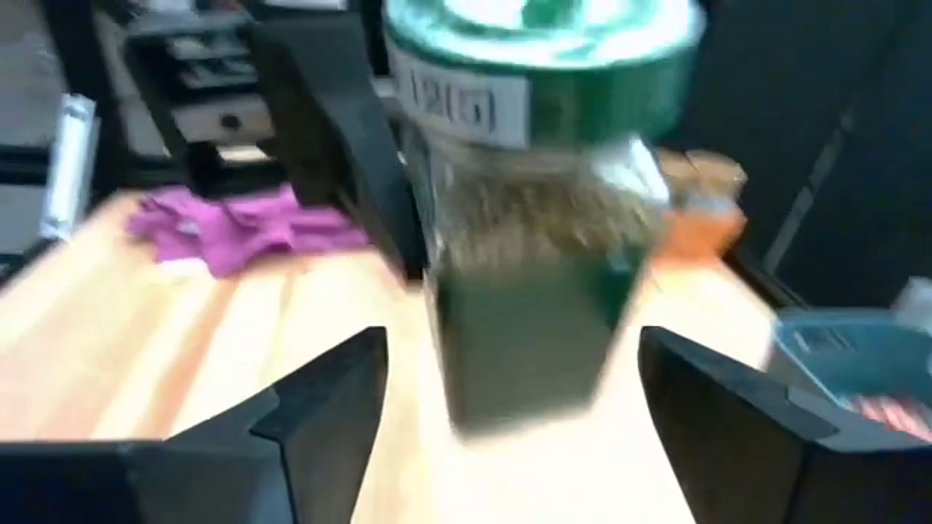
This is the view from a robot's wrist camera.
In the tool frame, what's the up-or-down component of the offset to the green-lidded spice jar at (542, 80) from the tool axis, in cm?
Answer: up 5.7 centimeters
Tool tip moves 10 centimeters along its heading. Still short of the blue bin at (852, 354) afterwards? Return a boolean.
Answer: true
How should I move, left or right, to get my gripper in line with the blue bin at (852, 354)?
Answer: right
